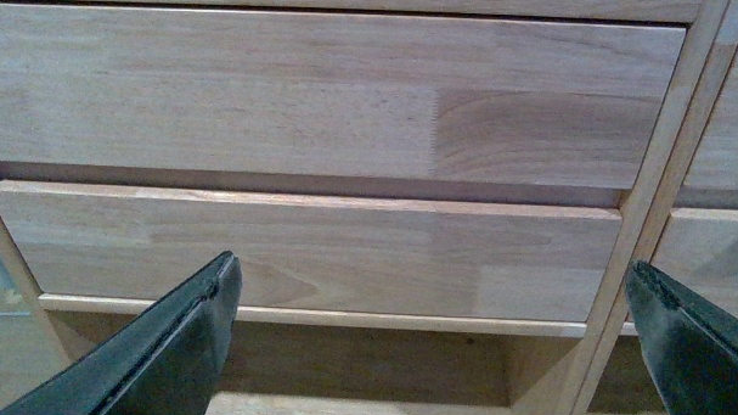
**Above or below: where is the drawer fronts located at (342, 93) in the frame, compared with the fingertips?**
In the frame, the drawer fronts located at (342, 93) is above the fingertips.

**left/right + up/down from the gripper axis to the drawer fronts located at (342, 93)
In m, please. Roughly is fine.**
Go 0.04 m left and 0.06 m down.

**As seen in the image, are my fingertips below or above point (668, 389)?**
The fingertips appear above point (668, 389) in the image.

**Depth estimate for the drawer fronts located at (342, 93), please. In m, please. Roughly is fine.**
Approximately 0.36 m.

